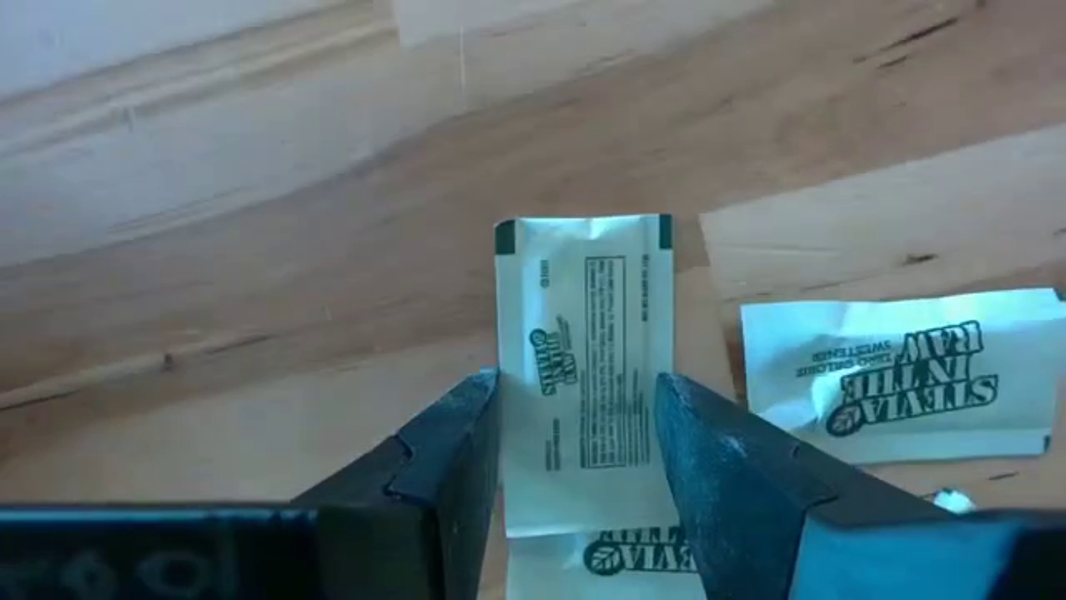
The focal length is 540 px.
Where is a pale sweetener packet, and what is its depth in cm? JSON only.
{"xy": [911, 380], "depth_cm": 10.3}
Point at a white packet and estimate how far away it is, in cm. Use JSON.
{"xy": [583, 267], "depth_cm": 10.2}
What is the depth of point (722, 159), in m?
0.100
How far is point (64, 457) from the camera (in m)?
0.111
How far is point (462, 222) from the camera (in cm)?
10.2
